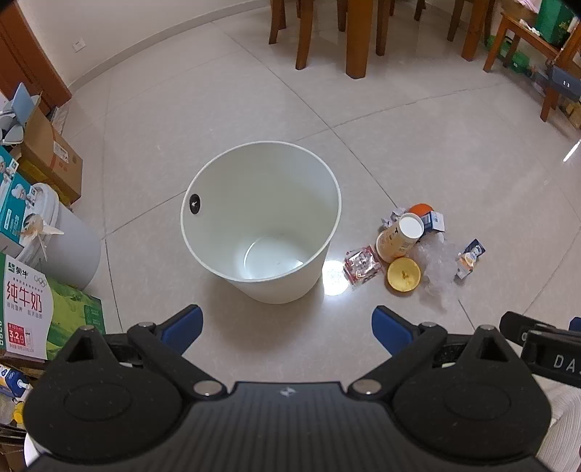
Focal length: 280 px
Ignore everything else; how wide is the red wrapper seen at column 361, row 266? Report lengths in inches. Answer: Maybe 3.4in.
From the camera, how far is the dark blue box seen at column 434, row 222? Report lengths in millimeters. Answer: Estimated at 521mm.
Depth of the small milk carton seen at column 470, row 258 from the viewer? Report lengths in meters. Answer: 0.531m or so.
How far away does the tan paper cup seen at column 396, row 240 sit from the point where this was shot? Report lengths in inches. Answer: I'd say 20.3in.
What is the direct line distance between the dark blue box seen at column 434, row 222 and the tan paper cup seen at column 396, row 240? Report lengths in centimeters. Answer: Close to 10.1cm.
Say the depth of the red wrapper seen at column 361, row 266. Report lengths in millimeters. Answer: That's 594mm.
